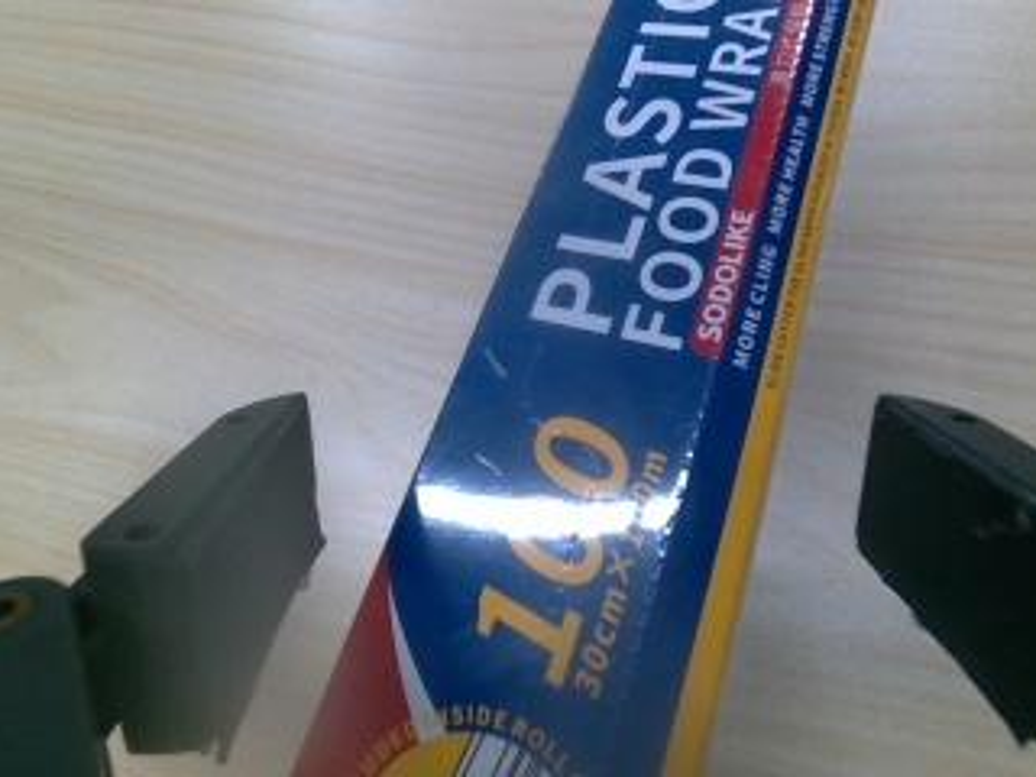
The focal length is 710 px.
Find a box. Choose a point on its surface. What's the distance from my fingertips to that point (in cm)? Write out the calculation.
Where the fingertips would meet: at (579, 428), depth ≈ 11.2 cm
Box: at (532, 662), depth ≈ 9.3 cm
Forward = object depth − fingertip depth = 9.3 − 11.2 = -1.9 cm
Right of the fingertips ≈ -0.8 cm
Down from the fingertips ≈ 3.0 cm
Distance = √(forward² + right² + down²) = √((-1.9)² + (-0.8)² + 3.0²) = 3.6 cm
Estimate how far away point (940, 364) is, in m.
0.160
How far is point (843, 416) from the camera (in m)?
0.158
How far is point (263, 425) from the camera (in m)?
0.087
